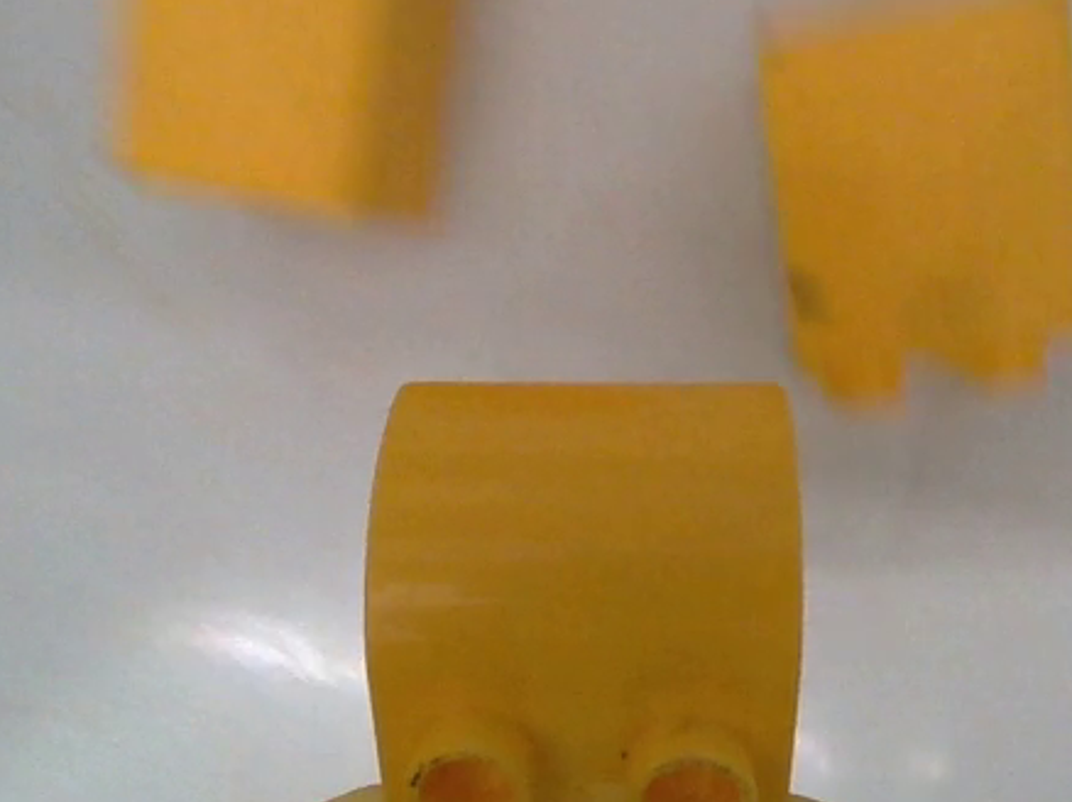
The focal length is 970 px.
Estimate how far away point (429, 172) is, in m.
0.133
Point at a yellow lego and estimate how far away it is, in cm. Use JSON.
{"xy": [285, 62], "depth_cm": 11.0}
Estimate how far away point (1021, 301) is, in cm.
10.4
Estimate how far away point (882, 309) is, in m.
0.107
